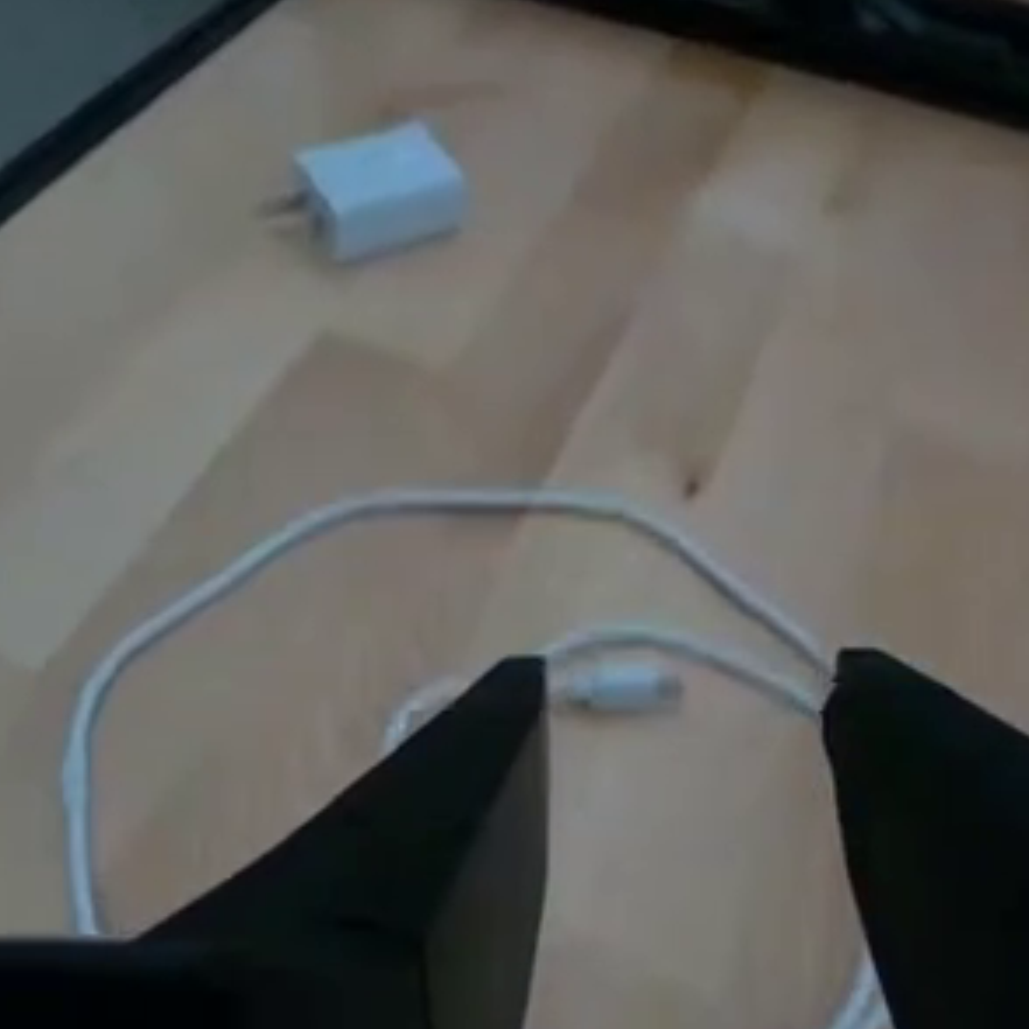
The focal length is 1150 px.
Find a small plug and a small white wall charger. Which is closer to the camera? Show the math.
Small plug: at (621, 694), depth ~ 26.8 cm
Small white wall charger: at (379, 194), depth ~ 35.4 cm
Depths: 26.8 < 35.4
Answer: small plug
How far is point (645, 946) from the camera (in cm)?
23.2
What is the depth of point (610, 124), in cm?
42.2
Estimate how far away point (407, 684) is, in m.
0.266
